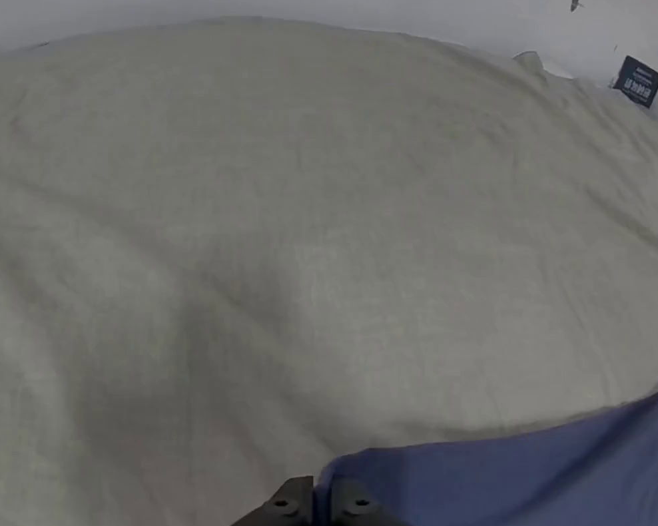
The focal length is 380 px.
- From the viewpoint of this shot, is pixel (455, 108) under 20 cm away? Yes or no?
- no
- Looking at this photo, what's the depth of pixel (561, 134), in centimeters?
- 38.2 cm
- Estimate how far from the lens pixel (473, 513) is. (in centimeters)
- 11.7 cm
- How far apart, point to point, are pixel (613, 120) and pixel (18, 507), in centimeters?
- 81.3 cm
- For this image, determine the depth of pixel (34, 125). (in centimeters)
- 27.2 cm
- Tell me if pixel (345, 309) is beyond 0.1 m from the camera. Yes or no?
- yes
